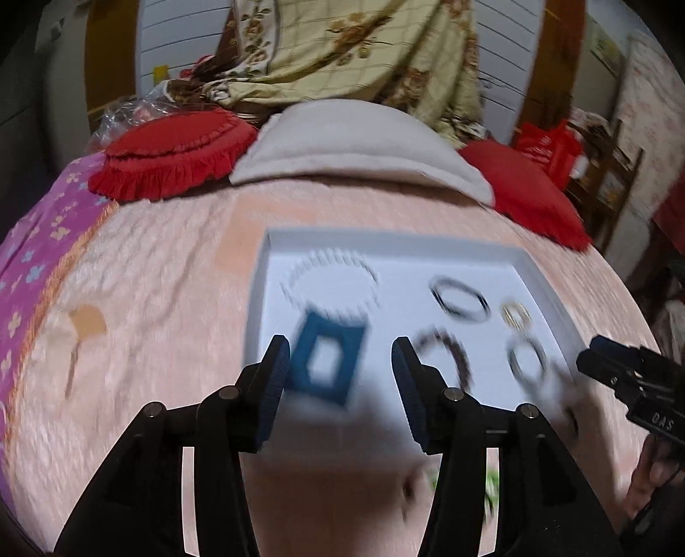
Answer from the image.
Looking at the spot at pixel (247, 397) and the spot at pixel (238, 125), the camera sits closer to the spot at pixel (247, 397).
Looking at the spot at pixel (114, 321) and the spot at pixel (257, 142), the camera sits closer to the spot at pixel (114, 321).
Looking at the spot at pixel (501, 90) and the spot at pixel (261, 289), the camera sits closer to the spot at pixel (261, 289).
